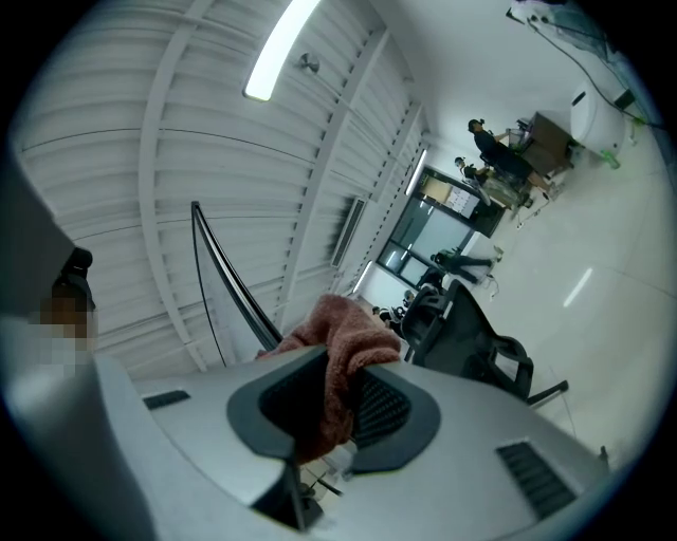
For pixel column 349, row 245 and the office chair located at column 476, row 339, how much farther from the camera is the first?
2.3 metres.
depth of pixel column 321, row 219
2.5 metres.
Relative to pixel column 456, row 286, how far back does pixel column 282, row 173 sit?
0.9 metres.
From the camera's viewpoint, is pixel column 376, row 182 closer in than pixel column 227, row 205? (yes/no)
No.
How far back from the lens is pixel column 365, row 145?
2.1 metres.
